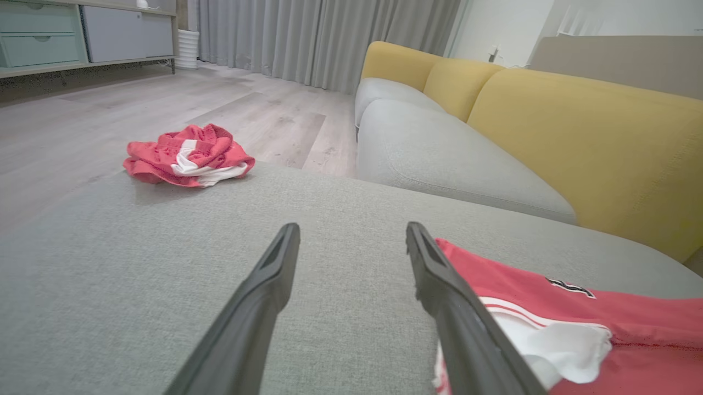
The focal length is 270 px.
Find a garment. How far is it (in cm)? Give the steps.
Position in the image: (196, 157)
Endpoints: (130, 175), (238, 144)
Size in the image = sqrt((238 - 130)^2 + (175 - 144)^2) = 112 px
Physical size ≈ 13.9 cm
Distance = focal length * physical size / size in the image = 270 * 13.9 / 112 = 33.5 cm
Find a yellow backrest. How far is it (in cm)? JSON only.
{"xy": [606, 137], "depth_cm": 71.7}
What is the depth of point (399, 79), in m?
2.640
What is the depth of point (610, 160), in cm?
69.4
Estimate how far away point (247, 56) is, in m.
3.364
